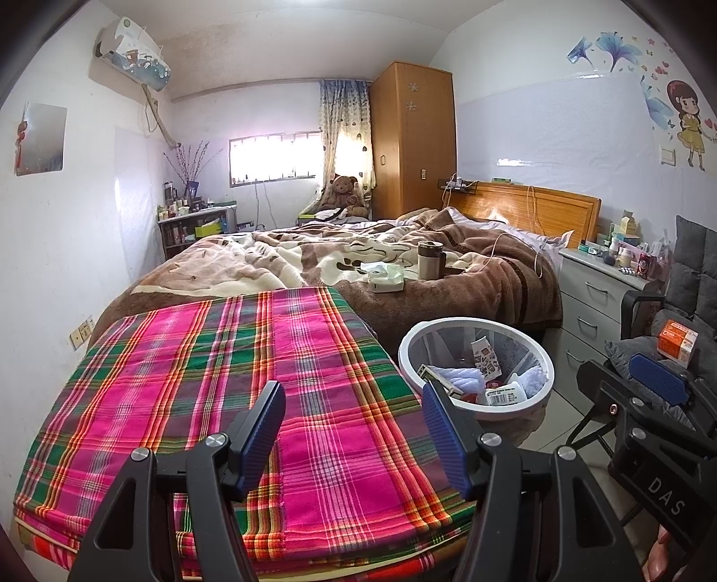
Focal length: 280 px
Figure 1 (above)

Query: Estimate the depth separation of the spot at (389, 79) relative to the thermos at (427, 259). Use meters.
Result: Looks like 0.88 meters.
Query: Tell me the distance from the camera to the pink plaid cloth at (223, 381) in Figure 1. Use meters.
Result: Around 0.34 meters.
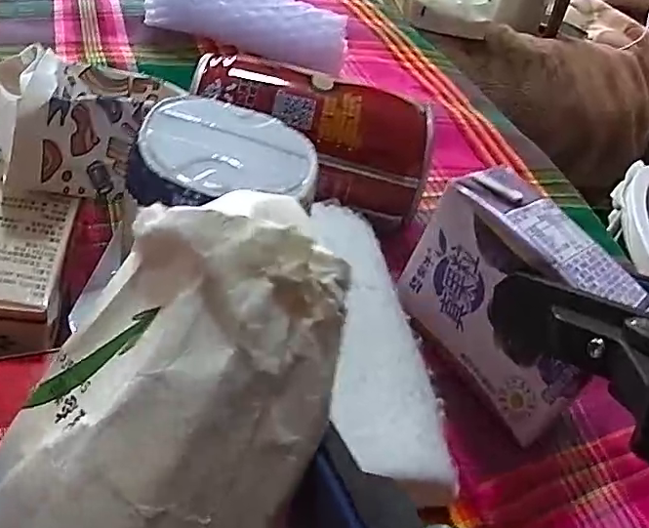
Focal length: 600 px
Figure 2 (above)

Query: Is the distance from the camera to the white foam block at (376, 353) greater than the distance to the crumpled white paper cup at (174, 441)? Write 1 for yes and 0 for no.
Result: 1
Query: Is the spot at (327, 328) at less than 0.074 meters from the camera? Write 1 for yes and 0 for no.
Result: 0
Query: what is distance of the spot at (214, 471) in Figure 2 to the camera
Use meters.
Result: 0.09 meters, roughly.
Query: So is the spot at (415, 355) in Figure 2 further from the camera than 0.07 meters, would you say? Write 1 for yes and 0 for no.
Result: 1
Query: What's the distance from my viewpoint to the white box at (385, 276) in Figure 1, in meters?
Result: I'd say 0.78 meters.
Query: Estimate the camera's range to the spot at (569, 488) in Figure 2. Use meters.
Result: Around 0.17 meters.
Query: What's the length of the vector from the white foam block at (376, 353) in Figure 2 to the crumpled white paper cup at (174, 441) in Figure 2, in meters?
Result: 0.08 meters
